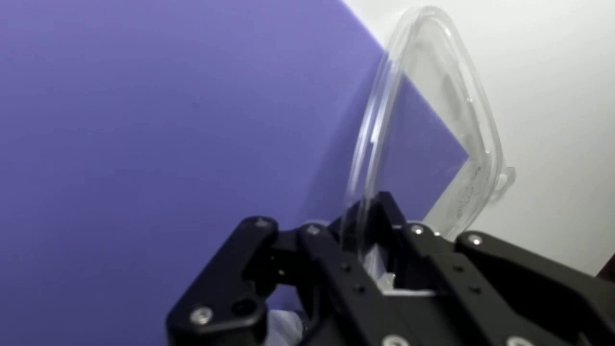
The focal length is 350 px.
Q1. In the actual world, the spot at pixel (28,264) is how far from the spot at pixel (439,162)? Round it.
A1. 22 cm.

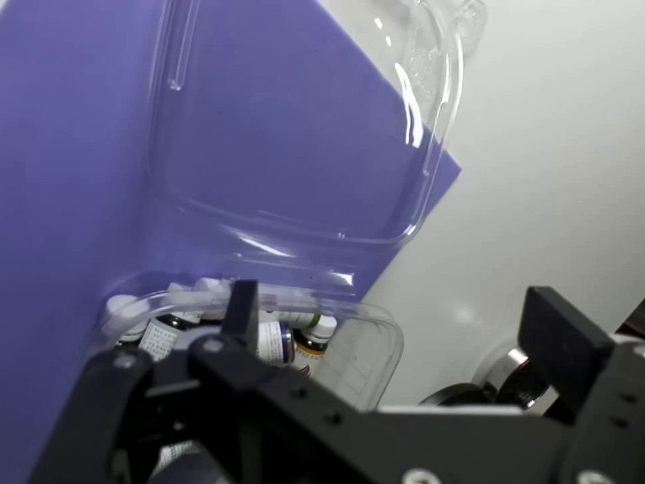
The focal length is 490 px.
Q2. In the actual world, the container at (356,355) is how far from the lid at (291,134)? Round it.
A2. 20 cm.

